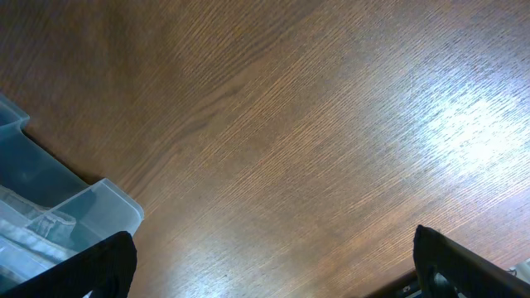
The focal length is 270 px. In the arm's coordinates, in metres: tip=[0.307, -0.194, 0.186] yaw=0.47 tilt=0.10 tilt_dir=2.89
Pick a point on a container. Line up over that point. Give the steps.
Container: at (94, 206)
Going straight down, the gripper lands at: (277, 115)
Error right in the picture ≈ -0.213 m
Error up in the picture ≈ -0.113 m
Picture right, in the arm's axes = (cos(yaw), sin(yaw)) = (cos(0.47), sin(0.47)) = (0.892, 0.453)
Picture up, in the arm's axes = (-sin(yaw), cos(yaw)) = (-0.453, 0.892)
Move = error right * picture right + error up * picture up = -0.213 * (0.892, 0.453) + (-0.113) * (-0.453, 0.892) = (-0.139, -0.197) m
New position = tip + move = (0.307, -0.194) + (-0.139, -0.197) = (0.168, -0.391) m
Distance to move = sqrt((-0.139)^2 + (-0.197)^2) = 0.241 m
Lined up before moving (within 0.02 m)? 0.241 >= 0.02, so no
